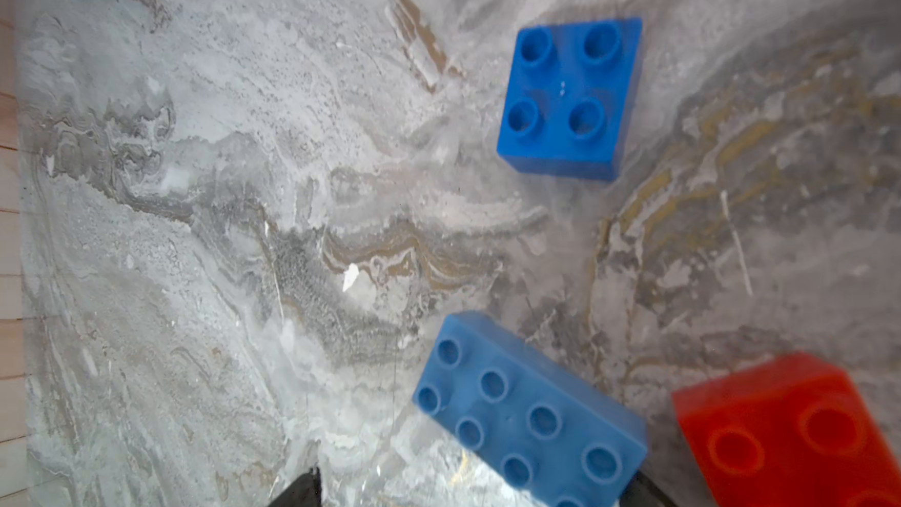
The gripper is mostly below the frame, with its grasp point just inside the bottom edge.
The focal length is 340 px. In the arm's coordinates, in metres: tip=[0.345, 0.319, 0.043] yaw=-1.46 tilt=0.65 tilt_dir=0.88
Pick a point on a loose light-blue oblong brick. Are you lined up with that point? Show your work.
Loose light-blue oblong brick: pixel (526, 426)
Where the gripper would land if lowered vertically: (512, 452)
Gap right in the image ≈ 0.012 m
Gap up in the image ≈ 0.017 m
Image right, in the arm's axes = (cos(yaw), sin(yaw)) = (cos(-1.46), sin(-1.46)) = (0.111, -0.994)
Image up, in the arm's axes = (-sin(yaw), cos(yaw)) = (0.994, 0.111)
Move = gap right × image right + gap up × image up = 0.012 × (0.111, -0.994) + 0.017 × (0.994, 0.111) = (0.018, -0.010) m
Goal = tip + move = (0.345, 0.319) + (0.018, -0.010) = (0.363, 0.309) m
Distance to move = √(0.018² + (-0.010)²) = 0.021 m
Lined up (within 0.02 m)? 0.021 ≥ 0.02, so no
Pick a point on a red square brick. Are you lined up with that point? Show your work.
Red square brick: pixel (799, 457)
Where the gripper would land if lowered vertically: (512, 452)
Gap right in the image ≈ 0.070 m
Gap up in the image ≈ 0.020 m
Image right, in the arm's axes = (cos(yaw), sin(yaw)) = (cos(-1.46), sin(-1.46)) = (0.111, -0.994)
Image up, in the arm's axes = (-sin(yaw), cos(yaw)) = (0.994, 0.111)
Move = gap right × image right + gap up × image up = 0.070 × (0.111, -0.994) + 0.020 × (0.994, 0.111) = (0.028, -0.067) m
Goal = tip + move = (0.345, 0.319) + (0.028, -0.067) = (0.373, 0.252) m
Distance to move = √(0.028² + (-0.067)²) = 0.073 m
Lined up (within 0.02 m)? 0.073 ≥ 0.02, so no
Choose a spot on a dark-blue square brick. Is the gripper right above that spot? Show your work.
Dark-blue square brick: pixel (570, 96)
Where the gripper would land if lowered vertically: (512, 452)
Gap right in the image ≈ 0.023 m
Gap up in the image ≈ 0.099 m
Image right, in the arm's axes = (cos(yaw), sin(yaw)) = (cos(-1.46), sin(-1.46)) = (0.111, -0.994)
Image up, in the arm's axes = (-sin(yaw), cos(yaw)) = (0.994, 0.111)
Move = gap right × image right + gap up × image up = 0.023 × (0.111, -0.994) + 0.099 × (0.994, 0.111) = (0.101, -0.012) m
Goal = tip + move = (0.345, 0.319) + (0.101, -0.012) = (0.446, 0.307) m
Distance to move = √(0.101² + (-0.012)²) = 0.102 m
Lined up (within 0.02 m)? 0.102 ≥ 0.02, so no
